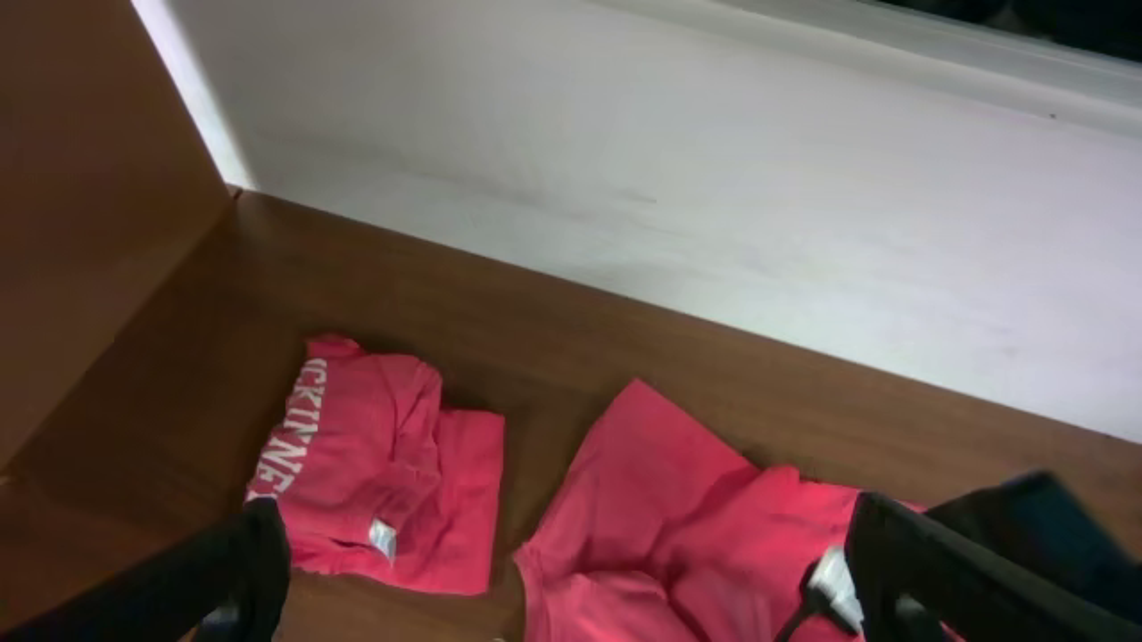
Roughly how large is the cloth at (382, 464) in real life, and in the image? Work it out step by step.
Actual size ≈ 21.9 cm
Edges: (267, 444), (497, 485)
Size in the image = √((497 − 267)² + (485 − 444)²) = 234 px
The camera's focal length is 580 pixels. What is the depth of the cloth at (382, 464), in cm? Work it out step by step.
Distance from the camera = focal length × actual size ÷ size in the image = 580 × 21.9 ÷ 234 = 54.3 cm
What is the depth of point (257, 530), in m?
0.087
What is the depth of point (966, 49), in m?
0.438
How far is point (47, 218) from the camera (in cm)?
53.8
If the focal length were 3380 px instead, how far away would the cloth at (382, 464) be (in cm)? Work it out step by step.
Distance from the camera = focal length × actual size ÷ size in the image = 3380 × 21.9 ÷ 234 = 316.3 cm
